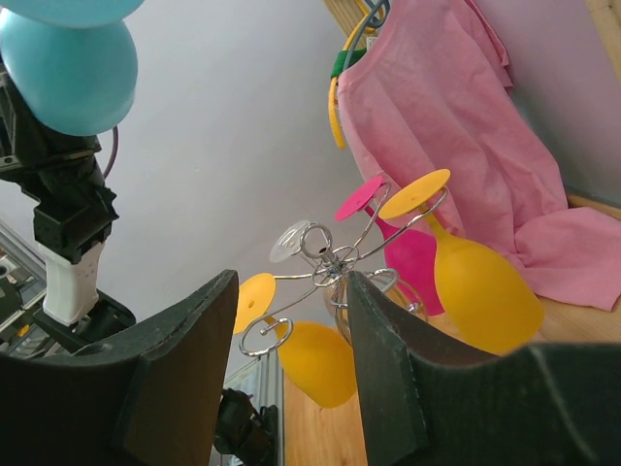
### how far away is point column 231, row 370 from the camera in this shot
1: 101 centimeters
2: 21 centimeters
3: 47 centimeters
1

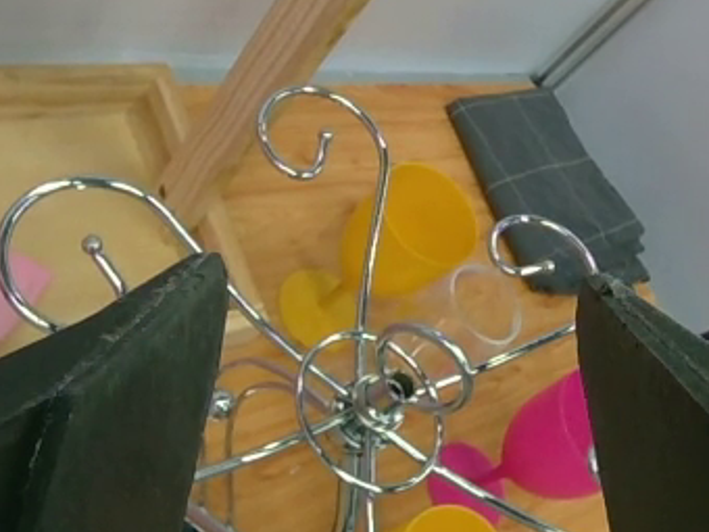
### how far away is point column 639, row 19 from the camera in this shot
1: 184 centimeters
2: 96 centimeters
2

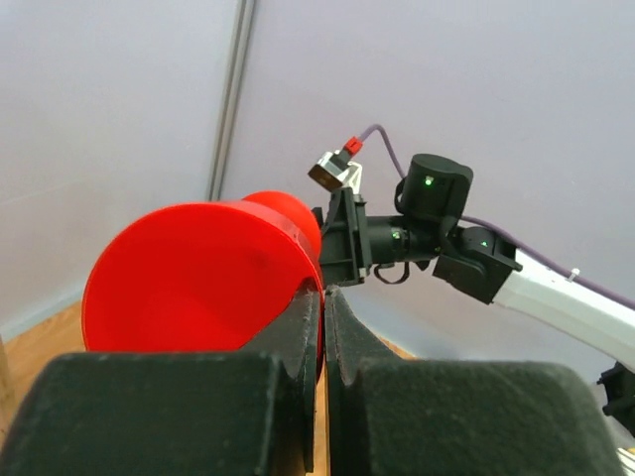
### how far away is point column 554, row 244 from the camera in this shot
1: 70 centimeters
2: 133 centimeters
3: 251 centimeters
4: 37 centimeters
1

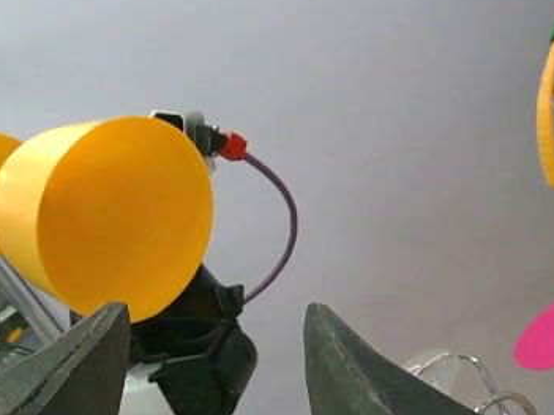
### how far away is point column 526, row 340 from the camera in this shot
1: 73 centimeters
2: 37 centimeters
2

